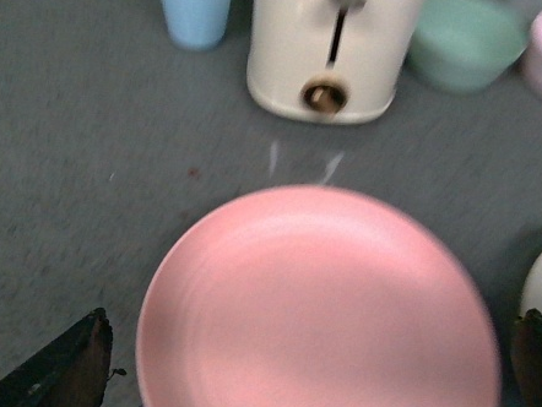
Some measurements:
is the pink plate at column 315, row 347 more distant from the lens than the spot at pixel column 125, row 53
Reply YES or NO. NO
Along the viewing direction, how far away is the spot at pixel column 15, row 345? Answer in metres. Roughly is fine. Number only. 0.31
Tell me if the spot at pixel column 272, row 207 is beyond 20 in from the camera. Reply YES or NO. NO
